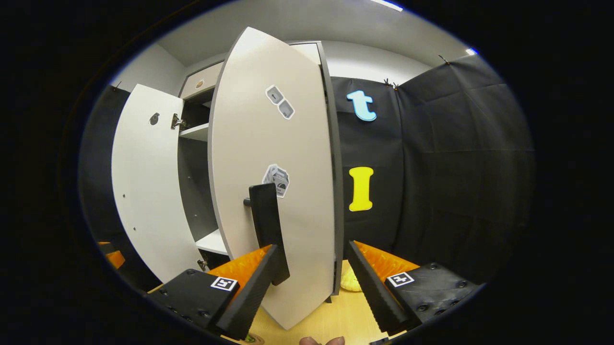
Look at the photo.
Question: distance the surface at column 331, row 126 and the surface at column 404, row 152
Use cm.
Answer: 92.0

Question: Estimate the camera's range to the surface at column 390, row 75. Use cm.
Answer: 96.1

Question: Estimate the distance between the camera and the surface at column 334, row 139. Use cm.
Answer: 32.9

Question: Find the depth of the surface at column 415, row 120. Use cm.
Answer: 80.0

Question: How far is the surface at column 348, row 237 from where the picture was taken in cm?
Answer: 101.3

Question: Quick one: the surface at column 331, row 126 nearer the lens than the surface at column 195, row 115?
Answer: Yes.

Question: Distance of the surface at column 404, row 152 from the lens in cm?
Answer: 96.5

